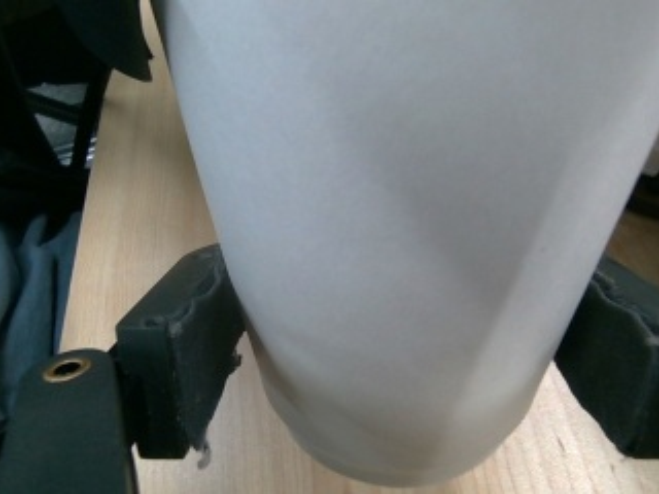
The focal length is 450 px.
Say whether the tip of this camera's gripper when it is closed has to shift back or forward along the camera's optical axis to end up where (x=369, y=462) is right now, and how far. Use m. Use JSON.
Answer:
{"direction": "back", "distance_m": 0.024}

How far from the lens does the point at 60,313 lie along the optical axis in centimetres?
24.4

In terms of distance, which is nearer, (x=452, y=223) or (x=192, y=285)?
(x=452, y=223)

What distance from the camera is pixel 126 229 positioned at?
25.5 cm

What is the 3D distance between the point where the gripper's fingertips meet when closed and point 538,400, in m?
0.101

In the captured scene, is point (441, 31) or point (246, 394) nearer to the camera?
point (441, 31)

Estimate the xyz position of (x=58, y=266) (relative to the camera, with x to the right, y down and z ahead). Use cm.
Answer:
(-15.5, 1.1, 26.4)

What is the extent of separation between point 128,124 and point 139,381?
27.6 centimetres

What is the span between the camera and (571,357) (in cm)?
8.4

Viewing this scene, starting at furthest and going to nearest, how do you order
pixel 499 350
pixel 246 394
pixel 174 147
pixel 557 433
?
pixel 174 147
pixel 246 394
pixel 557 433
pixel 499 350

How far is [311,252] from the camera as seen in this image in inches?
2.17

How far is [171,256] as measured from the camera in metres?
0.238

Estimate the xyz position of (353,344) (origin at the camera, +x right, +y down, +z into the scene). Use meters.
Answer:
(0.003, 0.014, 0.064)

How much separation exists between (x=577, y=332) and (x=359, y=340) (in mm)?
46

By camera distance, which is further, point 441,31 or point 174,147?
point 174,147

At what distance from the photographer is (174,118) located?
0.298 metres

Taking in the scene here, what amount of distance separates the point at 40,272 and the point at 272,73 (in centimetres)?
26.0

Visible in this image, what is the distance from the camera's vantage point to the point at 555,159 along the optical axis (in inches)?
1.74

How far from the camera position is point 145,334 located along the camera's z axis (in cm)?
6.7

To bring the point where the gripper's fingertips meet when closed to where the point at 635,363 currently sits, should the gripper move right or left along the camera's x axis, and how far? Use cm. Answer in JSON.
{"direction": "right", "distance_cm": 3.3}

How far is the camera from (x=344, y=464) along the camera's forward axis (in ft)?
0.299

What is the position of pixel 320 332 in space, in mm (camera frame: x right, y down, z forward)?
(-1, 12, 65)

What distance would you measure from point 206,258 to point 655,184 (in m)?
0.197

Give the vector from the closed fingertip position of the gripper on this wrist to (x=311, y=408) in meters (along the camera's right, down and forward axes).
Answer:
(-0.018, 0.023, -0.030)

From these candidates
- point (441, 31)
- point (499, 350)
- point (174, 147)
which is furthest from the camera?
point (174, 147)
